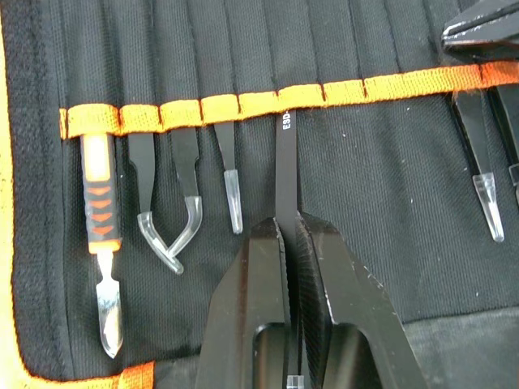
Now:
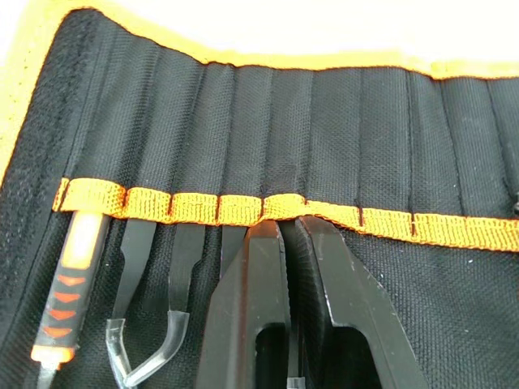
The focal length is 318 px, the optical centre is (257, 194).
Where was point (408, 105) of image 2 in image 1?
out of view
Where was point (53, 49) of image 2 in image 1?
out of view
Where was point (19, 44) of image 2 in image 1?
out of view
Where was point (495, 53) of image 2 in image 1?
out of view
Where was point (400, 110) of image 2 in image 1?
out of view
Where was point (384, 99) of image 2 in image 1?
out of view
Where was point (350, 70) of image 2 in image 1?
out of view
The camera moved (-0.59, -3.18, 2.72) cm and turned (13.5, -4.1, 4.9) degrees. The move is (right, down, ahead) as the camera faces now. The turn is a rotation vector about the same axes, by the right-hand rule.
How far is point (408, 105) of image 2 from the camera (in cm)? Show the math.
Match in image 1: out of view, so can't triangulate
Depth by eye ≈ 11.1 cm
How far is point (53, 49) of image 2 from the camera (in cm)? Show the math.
Match in image 1: out of view, so can't triangulate
Depth by eye ≈ 10.1 cm
